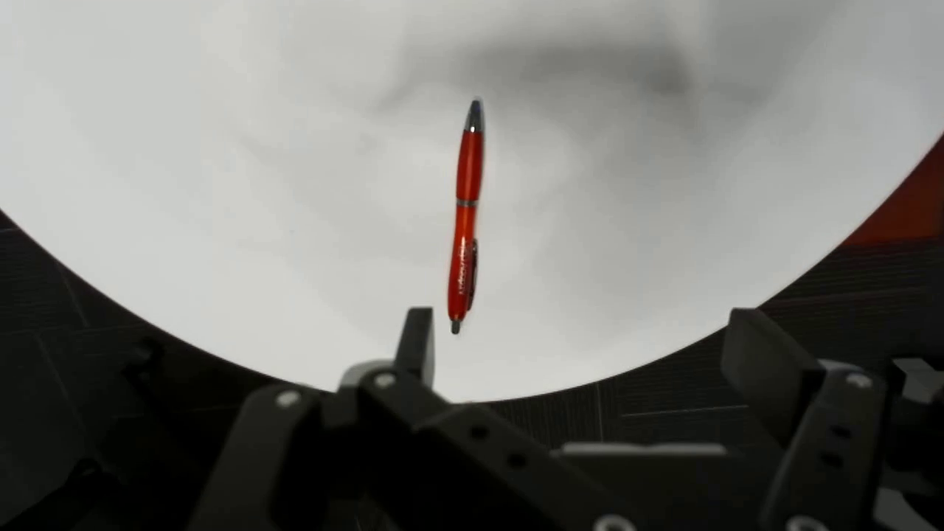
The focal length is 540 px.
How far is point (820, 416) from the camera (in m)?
0.096
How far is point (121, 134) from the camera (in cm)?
30.5
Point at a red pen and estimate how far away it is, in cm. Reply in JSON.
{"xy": [463, 266], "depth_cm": 31.3}
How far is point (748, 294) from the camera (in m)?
0.322
